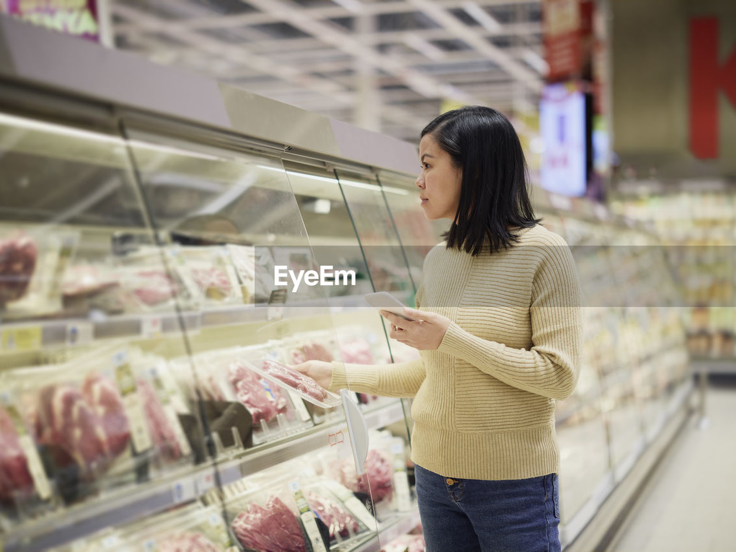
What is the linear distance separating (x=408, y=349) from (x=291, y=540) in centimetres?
133

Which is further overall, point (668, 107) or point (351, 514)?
point (668, 107)

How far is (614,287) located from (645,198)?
205 inches

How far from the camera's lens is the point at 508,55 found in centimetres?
1382

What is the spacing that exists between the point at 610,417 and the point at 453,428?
2931 millimetres

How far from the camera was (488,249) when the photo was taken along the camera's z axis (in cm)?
166

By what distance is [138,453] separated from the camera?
1.48 m

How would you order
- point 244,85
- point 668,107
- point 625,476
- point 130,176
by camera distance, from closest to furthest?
point 130,176
point 625,476
point 668,107
point 244,85

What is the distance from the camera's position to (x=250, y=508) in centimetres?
184

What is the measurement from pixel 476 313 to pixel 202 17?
1138cm

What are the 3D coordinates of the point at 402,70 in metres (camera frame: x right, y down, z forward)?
(0.76, -4.54, 14.31)

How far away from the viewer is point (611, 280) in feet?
16.5

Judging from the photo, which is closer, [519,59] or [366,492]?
[366,492]

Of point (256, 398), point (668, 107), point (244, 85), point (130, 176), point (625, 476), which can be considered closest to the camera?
point (130, 176)

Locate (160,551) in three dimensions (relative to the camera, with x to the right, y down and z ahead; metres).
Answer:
(-0.52, 0.69, 1.64)

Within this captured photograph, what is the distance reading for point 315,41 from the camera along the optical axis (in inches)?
500

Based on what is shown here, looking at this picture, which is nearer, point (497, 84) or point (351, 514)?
point (351, 514)

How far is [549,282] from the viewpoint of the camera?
5.15 feet

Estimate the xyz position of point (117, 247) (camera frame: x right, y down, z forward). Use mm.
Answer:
(-620, -71, 1617)

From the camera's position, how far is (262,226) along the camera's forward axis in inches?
77.5

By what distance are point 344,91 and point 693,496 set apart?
537 inches

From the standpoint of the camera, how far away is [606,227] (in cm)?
541

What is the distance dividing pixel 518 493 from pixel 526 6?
11542mm
